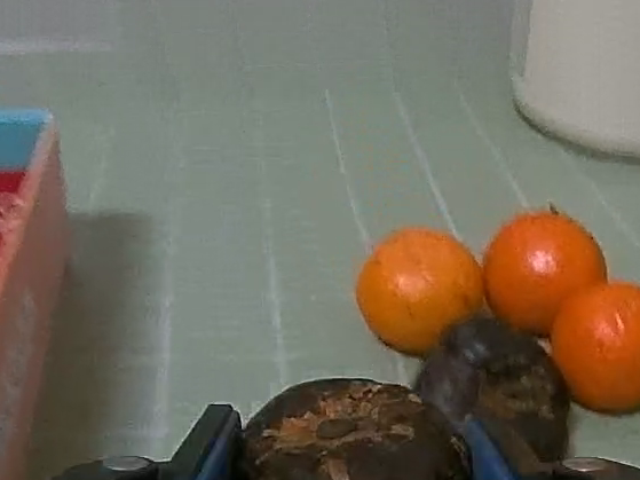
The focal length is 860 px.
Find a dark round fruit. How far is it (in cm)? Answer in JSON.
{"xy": [352, 471], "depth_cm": 12.0}
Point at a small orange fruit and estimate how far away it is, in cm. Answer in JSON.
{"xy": [613, 331], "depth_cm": 23.6}
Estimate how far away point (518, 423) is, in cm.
21.4
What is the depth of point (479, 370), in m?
0.22
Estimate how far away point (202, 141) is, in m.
0.41
